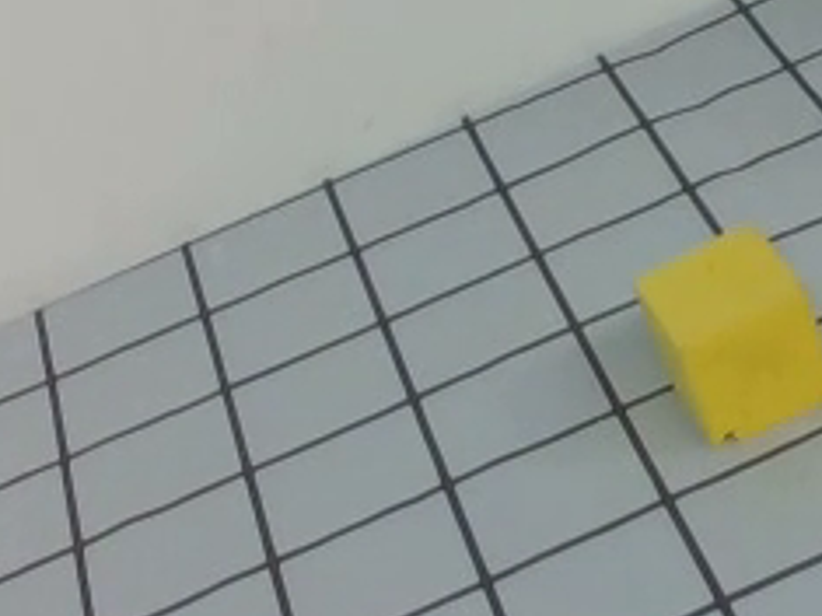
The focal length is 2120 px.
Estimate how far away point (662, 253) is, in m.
0.605
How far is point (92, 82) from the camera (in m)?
0.644
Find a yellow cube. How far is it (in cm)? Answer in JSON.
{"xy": [732, 320], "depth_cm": 51.2}
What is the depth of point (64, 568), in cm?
56.6
